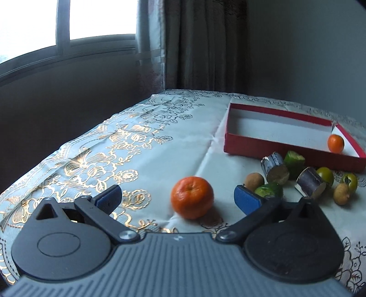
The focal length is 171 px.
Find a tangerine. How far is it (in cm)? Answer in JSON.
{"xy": [192, 197], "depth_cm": 15.5}
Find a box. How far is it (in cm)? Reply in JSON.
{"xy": [270, 111], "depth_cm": 37.7}
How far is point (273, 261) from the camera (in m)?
0.040
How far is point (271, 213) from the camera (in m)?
0.075
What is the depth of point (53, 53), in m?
0.528
